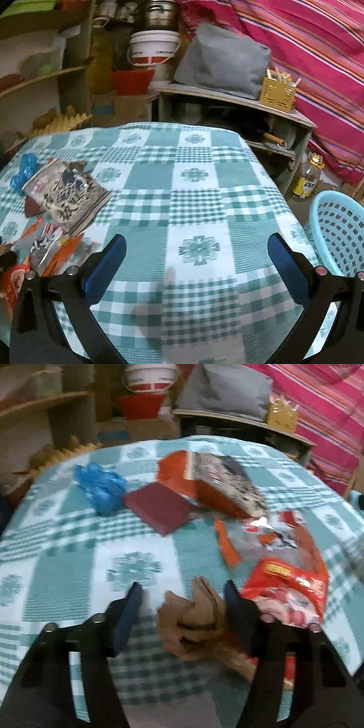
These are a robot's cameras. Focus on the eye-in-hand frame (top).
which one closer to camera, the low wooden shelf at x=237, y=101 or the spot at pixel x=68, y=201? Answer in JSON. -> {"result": "spot at pixel x=68, y=201"}
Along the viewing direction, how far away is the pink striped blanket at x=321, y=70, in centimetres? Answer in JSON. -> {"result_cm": 62}
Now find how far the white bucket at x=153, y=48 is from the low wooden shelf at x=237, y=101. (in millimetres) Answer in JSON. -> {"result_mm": 565}
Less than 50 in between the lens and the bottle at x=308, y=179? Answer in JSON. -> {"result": true}
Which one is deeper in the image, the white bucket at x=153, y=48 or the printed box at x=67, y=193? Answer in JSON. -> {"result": "white bucket"}
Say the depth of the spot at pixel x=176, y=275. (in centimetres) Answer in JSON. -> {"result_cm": 17}
